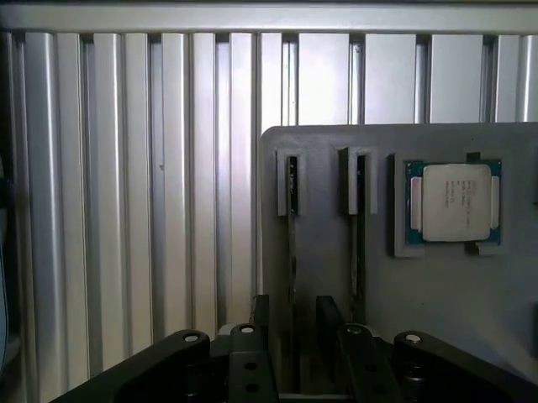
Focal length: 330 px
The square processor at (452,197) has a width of 51 millimetres.
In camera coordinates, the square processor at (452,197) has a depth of 178 millimetres.
